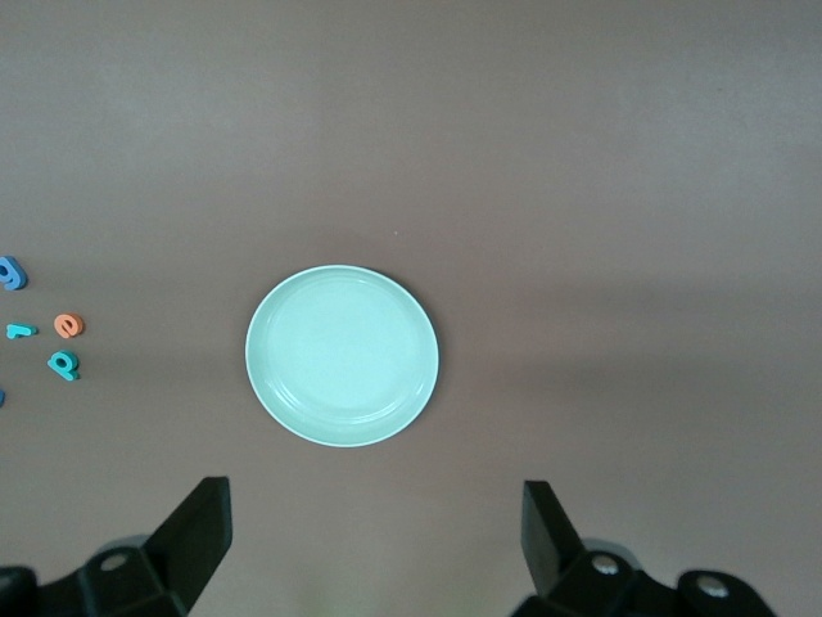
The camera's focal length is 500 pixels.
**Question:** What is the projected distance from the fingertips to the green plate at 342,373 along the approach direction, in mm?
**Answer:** 370 millimeters.

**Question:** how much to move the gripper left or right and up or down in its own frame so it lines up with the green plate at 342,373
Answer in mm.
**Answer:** Left: 63 millimeters; down: 51 millimeters.

